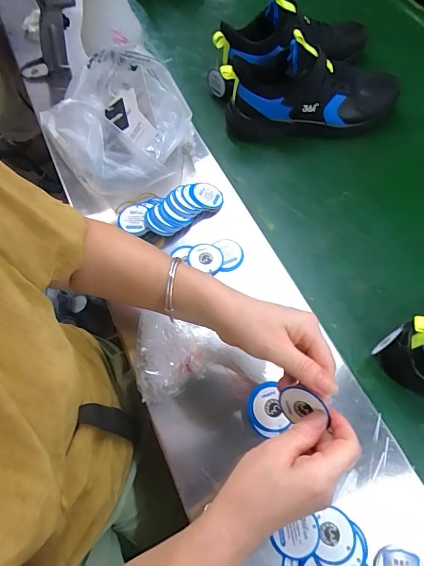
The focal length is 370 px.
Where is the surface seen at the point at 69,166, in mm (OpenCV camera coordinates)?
(-226, -185, 593)

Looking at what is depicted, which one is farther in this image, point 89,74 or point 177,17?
point 177,17

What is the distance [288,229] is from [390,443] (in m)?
0.313

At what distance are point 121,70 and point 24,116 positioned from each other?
532 mm

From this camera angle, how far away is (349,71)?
618mm

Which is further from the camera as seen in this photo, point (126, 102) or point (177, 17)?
point (177, 17)

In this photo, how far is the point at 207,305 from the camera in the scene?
1.120 ft

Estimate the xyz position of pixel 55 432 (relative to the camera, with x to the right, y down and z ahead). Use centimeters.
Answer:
(-13.0, 12.4, 31.1)

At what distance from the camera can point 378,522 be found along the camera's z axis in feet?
1.269

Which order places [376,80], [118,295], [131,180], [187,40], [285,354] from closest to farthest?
[285,354], [118,295], [131,180], [376,80], [187,40]

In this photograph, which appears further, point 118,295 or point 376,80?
point 376,80

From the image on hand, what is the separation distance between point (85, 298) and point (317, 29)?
0.721 metres

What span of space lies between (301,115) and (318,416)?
0.486m

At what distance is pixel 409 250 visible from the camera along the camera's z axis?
55.8 centimetres

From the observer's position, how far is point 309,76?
568 mm

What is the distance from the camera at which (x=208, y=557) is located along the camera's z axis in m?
0.265

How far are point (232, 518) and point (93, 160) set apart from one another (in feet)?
1.530

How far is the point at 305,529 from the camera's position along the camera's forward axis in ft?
1.233

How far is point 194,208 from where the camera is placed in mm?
539

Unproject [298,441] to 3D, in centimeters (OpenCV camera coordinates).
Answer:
(6.9, 12.6, 29.6)

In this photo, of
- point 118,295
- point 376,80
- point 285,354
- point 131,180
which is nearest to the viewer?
point 285,354

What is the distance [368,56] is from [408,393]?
0.601m

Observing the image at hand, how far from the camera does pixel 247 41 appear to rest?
60.8cm
